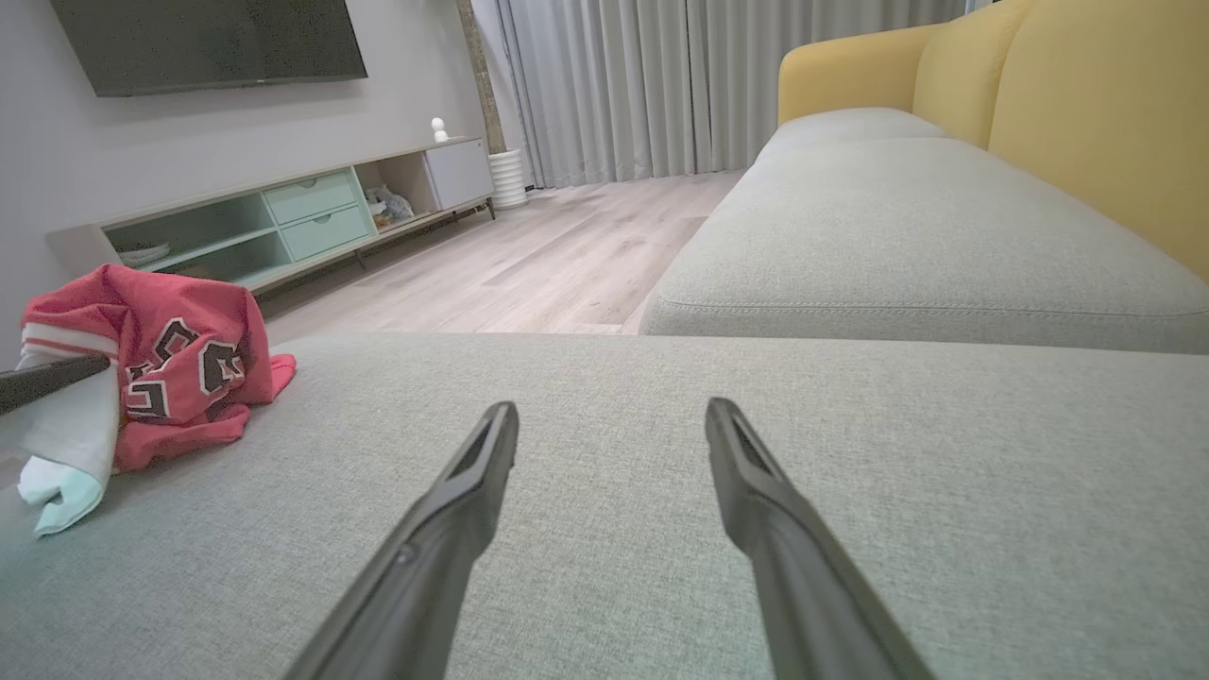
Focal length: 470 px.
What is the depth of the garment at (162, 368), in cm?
30.4
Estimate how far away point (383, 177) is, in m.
2.556
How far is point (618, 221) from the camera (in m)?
2.407
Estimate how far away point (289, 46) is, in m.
1.974
